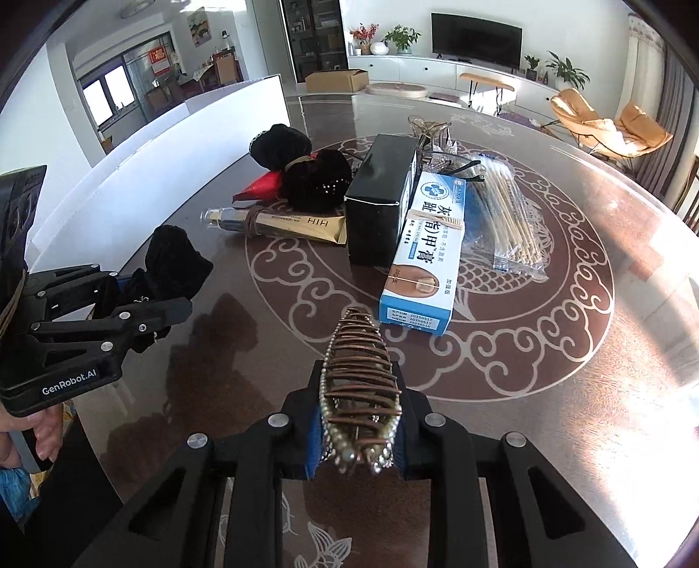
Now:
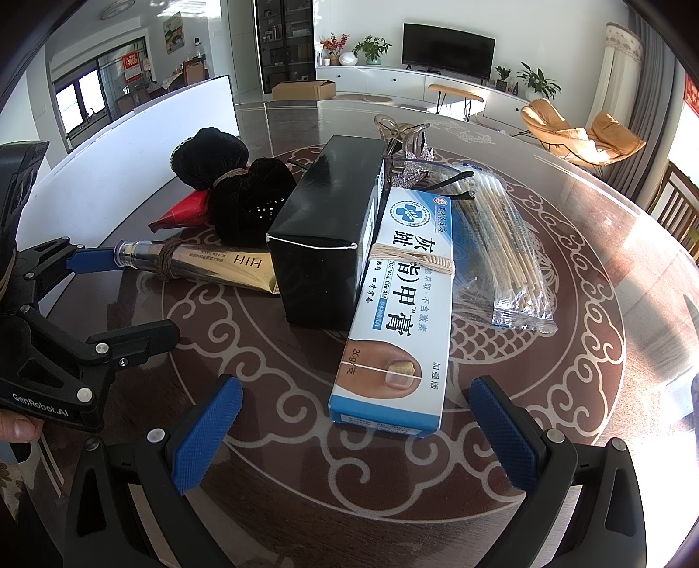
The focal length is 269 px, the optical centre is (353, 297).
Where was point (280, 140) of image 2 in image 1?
[326, 131]
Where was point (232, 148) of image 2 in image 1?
[299, 140]
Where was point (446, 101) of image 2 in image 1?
[478, 90]
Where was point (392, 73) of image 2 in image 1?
[423, 62]
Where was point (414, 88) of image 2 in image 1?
[446, 76]
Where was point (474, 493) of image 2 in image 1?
[479, 382]
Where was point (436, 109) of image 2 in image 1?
[468, 98]
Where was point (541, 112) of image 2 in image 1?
[570, 102]
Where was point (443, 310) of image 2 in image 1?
[455, 250]
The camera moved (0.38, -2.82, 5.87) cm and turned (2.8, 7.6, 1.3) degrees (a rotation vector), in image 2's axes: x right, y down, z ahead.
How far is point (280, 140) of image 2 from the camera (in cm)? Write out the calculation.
Same point in image 1: (326, 131)
Lens distortion: too large to triangulate
Estimated depth ≈ 28.8 cm
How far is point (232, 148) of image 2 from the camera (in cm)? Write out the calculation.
Same point in image 1: (299, 140)
Lens distortion: too large to triangulate
Estimated depth ≈ 15.8 cm
